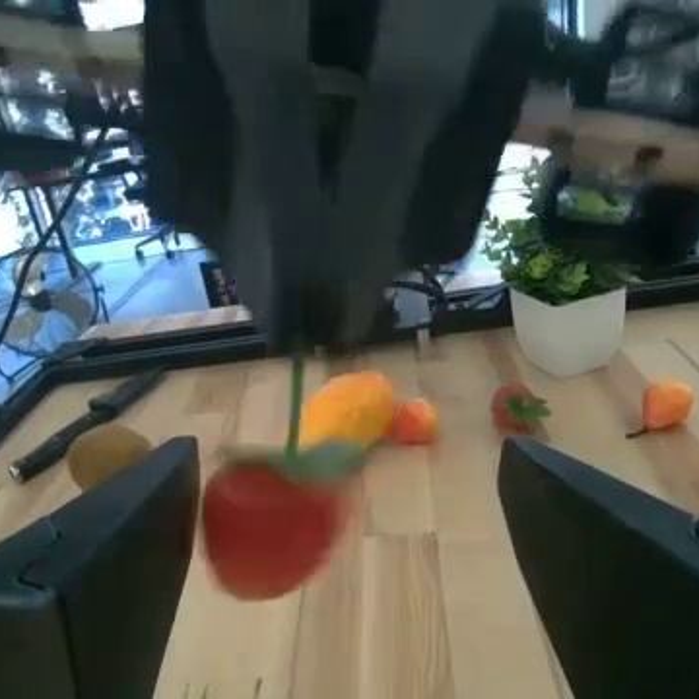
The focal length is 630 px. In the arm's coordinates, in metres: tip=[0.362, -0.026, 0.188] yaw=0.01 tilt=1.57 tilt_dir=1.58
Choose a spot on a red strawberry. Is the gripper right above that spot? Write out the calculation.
Red strawberry: pixel (268, 529)
Spot straight below the gripper: (361, 465)
Gap right in the image ~ -0.016 m
Gap up in the image ~ -0.012 m
Image right, in the arm's axes = (cos(yaw), sin(yaw)) = (cos(0.01), sin(0.01)) = (1.000, 0.010)
Image up, in the arm's axes = (-sin(yaw), cos(yaw)) = (-0.010, 1.000)
Move = gap right * image right + gap up * image up = -0.016 * (1.000, 0.010) + (-0.012) * (-0.010, 1.000) = (-0.016, -0.012) m
Goal = tip + move = (0.362, -0.026) + (-0.016, -0.012) = (0.346, -0.038) m
Length of the move = sqrt((-0.016)**2 + (-0.012)**2) = 0.02000 m
Lined up (within 0.02 m)? 0.02000 >= 0.02, so no
